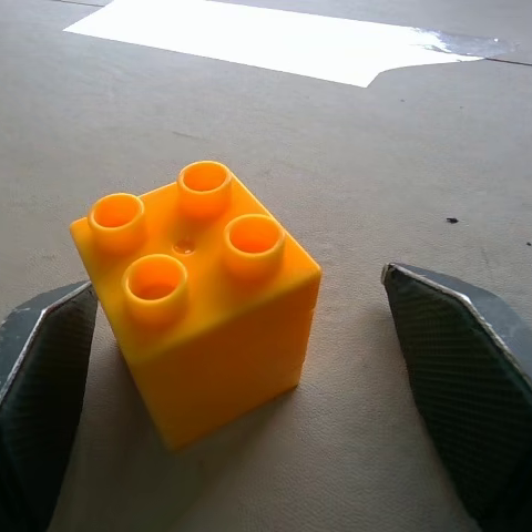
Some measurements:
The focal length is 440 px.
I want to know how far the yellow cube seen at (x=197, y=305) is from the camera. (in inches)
2.7 in or so.
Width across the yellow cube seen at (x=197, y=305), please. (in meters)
Just about 0.034 m.
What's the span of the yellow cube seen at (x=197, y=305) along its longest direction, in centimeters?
Probably 4.9 cm.
